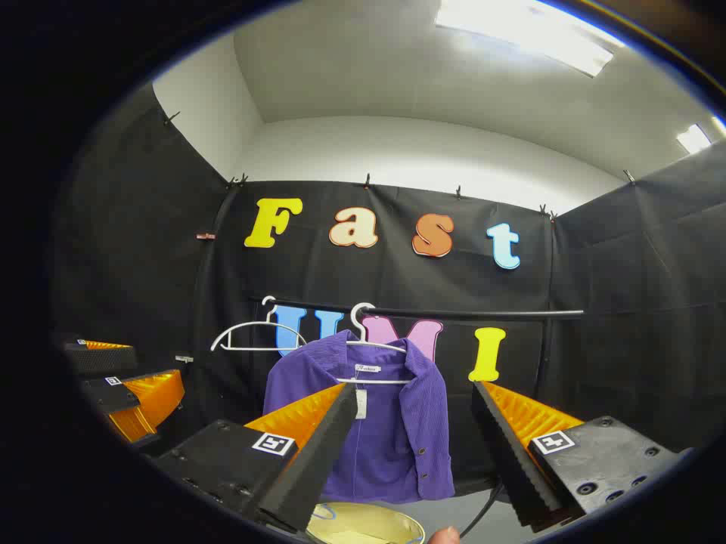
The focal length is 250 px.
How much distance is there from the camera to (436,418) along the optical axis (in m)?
0.452

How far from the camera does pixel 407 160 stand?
5.258 feet

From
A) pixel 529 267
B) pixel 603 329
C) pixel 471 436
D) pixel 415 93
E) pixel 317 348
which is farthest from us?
pixel 415 93

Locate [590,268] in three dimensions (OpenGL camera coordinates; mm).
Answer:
(1100, 29, -803)

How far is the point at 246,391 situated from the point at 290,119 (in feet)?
8.023

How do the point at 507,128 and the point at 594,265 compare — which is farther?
the point at 507,128

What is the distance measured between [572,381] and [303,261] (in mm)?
1452

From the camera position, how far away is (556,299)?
3.219ft

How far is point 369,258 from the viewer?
3.571 ft

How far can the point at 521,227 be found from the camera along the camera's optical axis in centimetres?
111.6

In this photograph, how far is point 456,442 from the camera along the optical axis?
81.3 centimetres

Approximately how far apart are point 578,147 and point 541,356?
2.247 m

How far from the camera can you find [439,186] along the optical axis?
4.060ft

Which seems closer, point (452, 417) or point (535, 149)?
point (452, 417)

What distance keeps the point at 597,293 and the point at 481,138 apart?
169.0 centimetres

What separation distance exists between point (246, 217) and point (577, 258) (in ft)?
5.805

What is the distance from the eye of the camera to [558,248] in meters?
1.055

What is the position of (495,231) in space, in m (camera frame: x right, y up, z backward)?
(0.676, 0.246, -1.100)

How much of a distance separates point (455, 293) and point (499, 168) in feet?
4.238

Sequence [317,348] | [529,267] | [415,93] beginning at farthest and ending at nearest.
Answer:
[415,93] → [529,267] → [317,348]

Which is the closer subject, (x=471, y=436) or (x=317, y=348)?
(x=317, y=348)

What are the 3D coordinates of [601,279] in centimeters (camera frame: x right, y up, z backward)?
(109.0, -3.0, -71.8)

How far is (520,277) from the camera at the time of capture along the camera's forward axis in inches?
40.98
